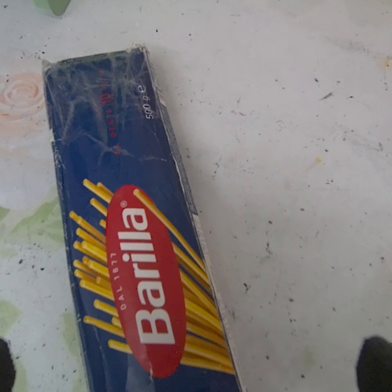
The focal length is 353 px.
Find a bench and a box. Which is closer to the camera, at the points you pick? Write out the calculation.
Bench: pixel (374, 149), depth ~ 24.7 cm
Box: pixel (128, 160), depth ~ 19.0 cm
Compare the depths: 19.0 < 24.7
Closer: box
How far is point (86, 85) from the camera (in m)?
0.211
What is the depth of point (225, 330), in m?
0.171
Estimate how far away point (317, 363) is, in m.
0.196
